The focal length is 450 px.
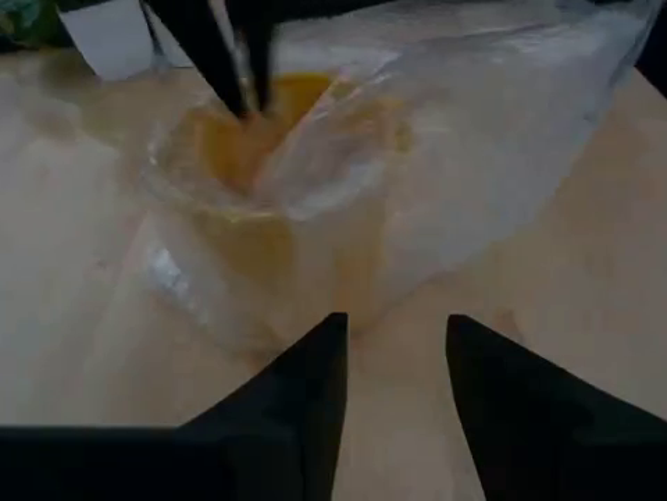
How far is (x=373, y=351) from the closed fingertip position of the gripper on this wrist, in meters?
0.110

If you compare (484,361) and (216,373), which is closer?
(484,361)

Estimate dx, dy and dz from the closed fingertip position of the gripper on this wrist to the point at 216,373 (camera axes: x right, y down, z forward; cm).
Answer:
(-7.1, 3.9, 10.9)

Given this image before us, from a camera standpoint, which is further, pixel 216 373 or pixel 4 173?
pixel 4 173

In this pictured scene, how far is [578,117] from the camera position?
316mm

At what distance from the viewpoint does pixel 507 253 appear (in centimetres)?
24.3

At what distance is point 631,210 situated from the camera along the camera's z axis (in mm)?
251

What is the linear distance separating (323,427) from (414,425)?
0.433ft

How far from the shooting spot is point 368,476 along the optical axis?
178mm

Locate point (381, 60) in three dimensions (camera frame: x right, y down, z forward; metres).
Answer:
(0.043, -0.170, 0.402)

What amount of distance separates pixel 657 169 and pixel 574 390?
27.4 centimetres

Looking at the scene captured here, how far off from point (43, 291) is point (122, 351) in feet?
0.248

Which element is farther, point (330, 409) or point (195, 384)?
point (195, 384)

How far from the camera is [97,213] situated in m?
0.310

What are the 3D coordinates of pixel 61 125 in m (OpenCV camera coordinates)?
(-0.234, -0.107, 0.397)

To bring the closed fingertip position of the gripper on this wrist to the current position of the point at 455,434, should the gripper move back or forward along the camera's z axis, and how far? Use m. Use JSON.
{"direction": "forward", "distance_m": 0.076}

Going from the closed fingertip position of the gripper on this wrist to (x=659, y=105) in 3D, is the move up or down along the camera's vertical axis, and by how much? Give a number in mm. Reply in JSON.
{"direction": "up", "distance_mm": 126}

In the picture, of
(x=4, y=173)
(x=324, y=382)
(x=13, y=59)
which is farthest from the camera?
(x=13, y=59)

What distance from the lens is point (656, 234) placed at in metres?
0.237

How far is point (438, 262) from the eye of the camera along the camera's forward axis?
246 millimetres

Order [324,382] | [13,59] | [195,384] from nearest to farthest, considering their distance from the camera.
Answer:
[324,382], [195,384], [13,59]

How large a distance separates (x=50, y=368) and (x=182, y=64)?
32.2 cm

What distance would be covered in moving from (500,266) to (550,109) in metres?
0.158

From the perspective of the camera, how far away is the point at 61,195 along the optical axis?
1.078 feet

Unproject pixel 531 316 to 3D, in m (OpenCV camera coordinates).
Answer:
(0.097, 0.032, 0.215)

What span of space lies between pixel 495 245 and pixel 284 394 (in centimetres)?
20.9

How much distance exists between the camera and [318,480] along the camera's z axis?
2.78 inches
